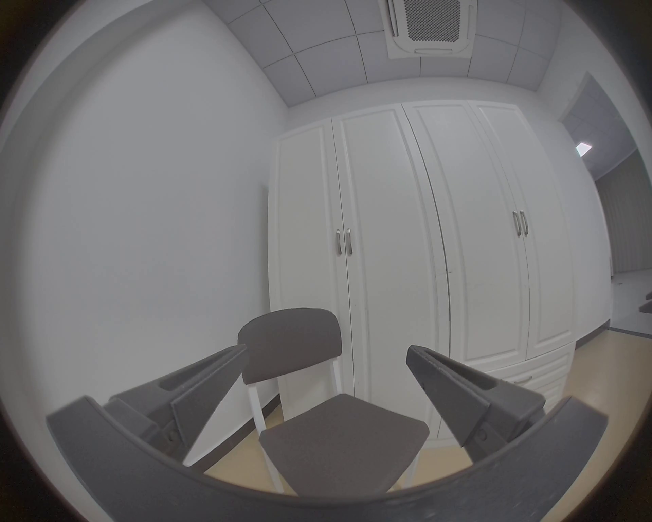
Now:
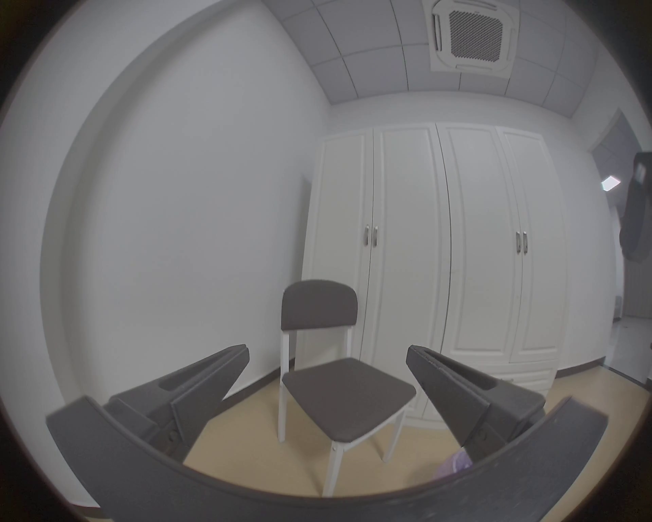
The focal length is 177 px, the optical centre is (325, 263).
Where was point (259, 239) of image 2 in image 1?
[213, 265]
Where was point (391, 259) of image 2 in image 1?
[373, 267]
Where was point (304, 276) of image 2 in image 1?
[272, 305]
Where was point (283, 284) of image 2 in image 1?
[252, 312]
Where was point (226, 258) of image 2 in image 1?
[174, 294]
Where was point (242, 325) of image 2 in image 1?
hidden
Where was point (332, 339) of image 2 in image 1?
[316, 373]
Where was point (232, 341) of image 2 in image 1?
hidden
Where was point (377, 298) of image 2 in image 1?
[363, 317]
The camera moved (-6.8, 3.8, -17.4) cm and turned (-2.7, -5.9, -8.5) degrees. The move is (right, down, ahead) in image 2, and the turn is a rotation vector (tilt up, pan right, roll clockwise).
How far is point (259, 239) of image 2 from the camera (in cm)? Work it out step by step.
In image 1: (213, 265)
Lens distortion: too large to triangulate
Depth by eye ~ 101.2 cm
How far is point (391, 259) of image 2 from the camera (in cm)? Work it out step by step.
In image 1: (373, 267)
Lens distortion: small
Without the rotation = (373, 267) rotated by (2.7, 5.9, 8.5) degrees = (393, 267)
Disparity in y = 267 - 259 = 8 px, too small to triangulate
Depth by eye ~ 85.0 cm
